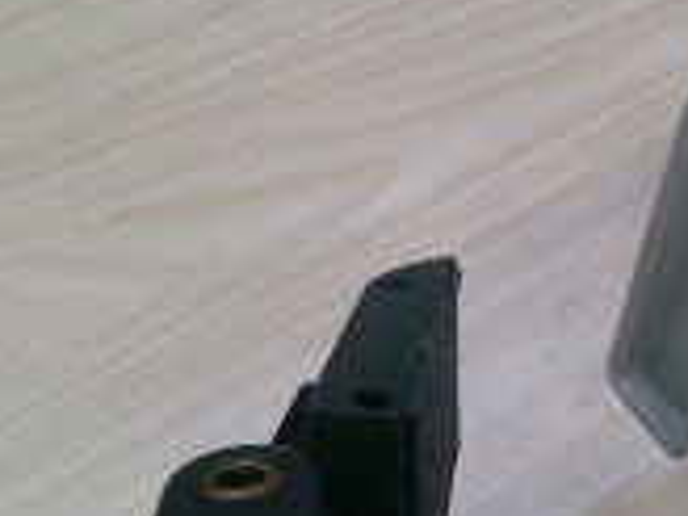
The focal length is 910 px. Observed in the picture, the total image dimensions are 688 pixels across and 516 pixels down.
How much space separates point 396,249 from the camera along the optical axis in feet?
0.695

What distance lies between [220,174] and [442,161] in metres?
0.053

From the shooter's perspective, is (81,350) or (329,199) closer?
(81,350)

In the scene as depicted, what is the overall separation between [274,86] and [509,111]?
62 mm

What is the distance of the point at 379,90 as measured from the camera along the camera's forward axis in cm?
25.1

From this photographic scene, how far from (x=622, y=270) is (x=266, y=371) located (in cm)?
8.1

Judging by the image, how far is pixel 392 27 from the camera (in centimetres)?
27.0

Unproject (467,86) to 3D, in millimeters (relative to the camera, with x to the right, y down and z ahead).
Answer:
(34, -46, 249)

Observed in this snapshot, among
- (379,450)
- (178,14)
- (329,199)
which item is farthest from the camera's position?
(178,14)

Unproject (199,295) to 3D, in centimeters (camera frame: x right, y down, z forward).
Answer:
(-3.0, 0.9, 20.8)

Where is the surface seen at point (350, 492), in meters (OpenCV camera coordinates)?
(0.001, 0.021, 0.081)

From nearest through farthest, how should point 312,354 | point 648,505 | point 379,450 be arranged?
1. point 379,450
2. point 648,505
3. point 312,354

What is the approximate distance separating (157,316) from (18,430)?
0.113 feet

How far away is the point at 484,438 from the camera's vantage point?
176 millimetres

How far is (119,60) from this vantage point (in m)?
0.268

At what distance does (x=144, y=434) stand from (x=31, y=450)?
21 millimetres

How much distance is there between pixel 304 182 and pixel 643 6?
121 millimetres

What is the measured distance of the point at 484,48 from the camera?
26.0 cm

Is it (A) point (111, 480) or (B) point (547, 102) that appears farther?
(B) point (547, 102)

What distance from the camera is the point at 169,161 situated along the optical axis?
0.238 meters

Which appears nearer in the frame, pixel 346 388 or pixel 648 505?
pixel 346 388

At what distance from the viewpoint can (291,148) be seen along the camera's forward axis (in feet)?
0.781

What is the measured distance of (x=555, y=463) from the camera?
0.558 ft
